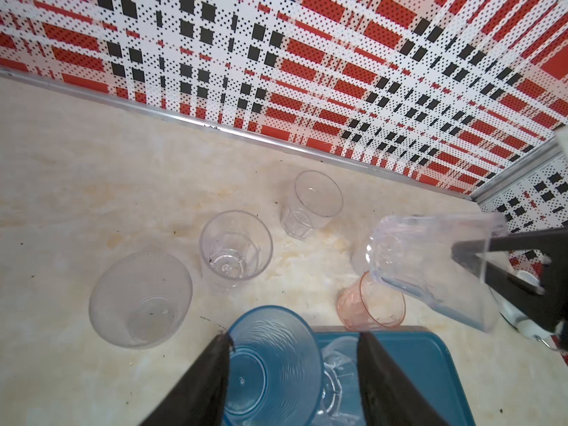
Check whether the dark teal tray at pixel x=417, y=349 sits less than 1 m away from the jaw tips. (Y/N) Y
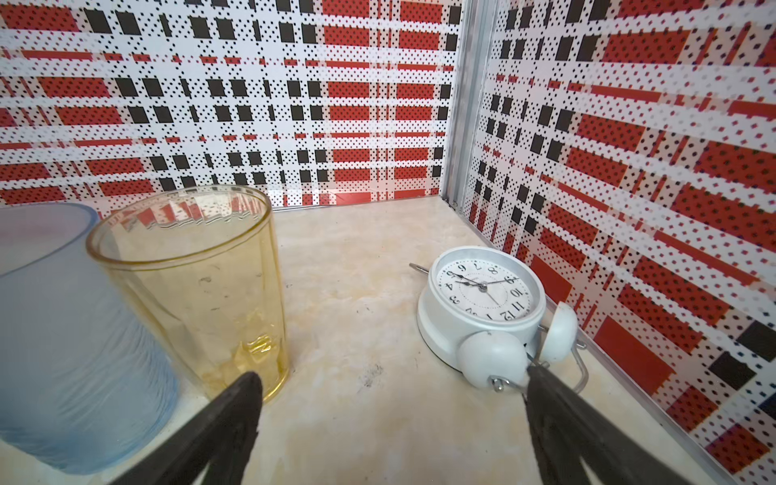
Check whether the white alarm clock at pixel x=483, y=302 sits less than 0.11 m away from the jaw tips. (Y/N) N
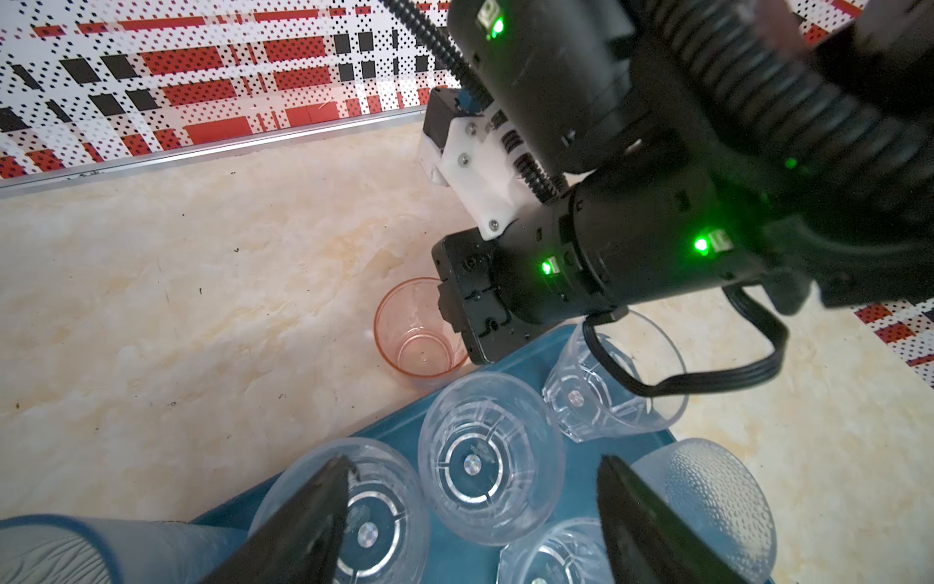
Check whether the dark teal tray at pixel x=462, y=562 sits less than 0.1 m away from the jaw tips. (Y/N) N
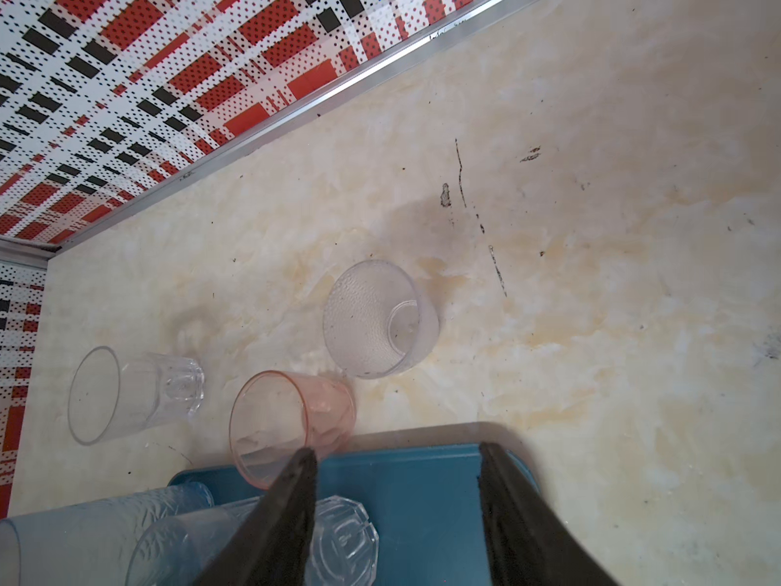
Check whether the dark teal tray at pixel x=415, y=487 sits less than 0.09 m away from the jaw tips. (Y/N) N
